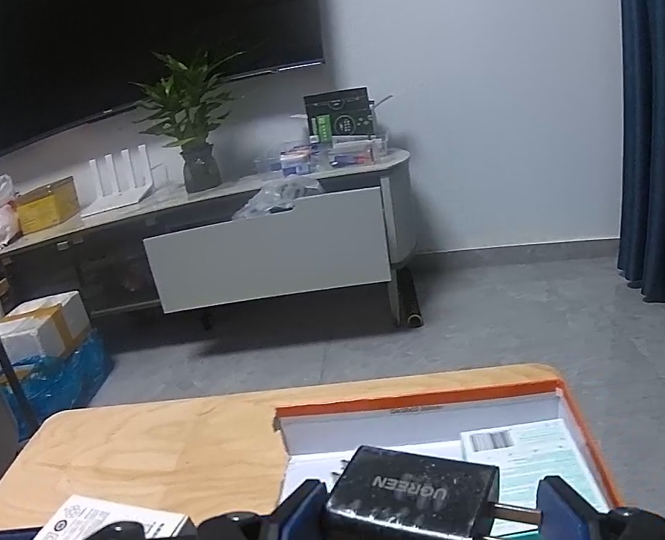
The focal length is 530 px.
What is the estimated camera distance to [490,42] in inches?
57.63

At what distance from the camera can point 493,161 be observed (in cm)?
160.7

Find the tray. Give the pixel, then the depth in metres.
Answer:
(418, 407), 0.390 metres

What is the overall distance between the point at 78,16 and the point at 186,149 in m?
0.649

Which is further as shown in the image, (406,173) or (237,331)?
(237,331)

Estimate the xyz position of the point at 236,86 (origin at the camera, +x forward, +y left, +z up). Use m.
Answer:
(1.587, 0.310, 0.572)

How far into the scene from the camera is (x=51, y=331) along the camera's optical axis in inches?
50.26

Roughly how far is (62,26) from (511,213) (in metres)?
1.611

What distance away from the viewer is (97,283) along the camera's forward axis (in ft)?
4.943

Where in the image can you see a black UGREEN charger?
(408, 515)

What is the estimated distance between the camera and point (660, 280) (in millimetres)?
1292

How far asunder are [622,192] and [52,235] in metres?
1.788

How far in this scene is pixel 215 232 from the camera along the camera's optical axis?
124.4 cm

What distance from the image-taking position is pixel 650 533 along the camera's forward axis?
70mm

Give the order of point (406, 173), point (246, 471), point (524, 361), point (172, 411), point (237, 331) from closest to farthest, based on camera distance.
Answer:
point (246, 471)
point (172, 411)
point (524, 361)
point (406, 173)
point (237, 331)

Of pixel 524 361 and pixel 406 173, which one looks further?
pixel 406 173

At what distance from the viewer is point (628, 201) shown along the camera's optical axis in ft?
4.580

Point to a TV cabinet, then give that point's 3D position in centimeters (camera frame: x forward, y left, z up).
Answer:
[254,238], at (124.3, 18.2, 7.7)

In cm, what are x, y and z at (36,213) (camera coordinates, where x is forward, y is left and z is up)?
(154.8, 96.2, 21.8)

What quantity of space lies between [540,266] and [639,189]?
44.8cm
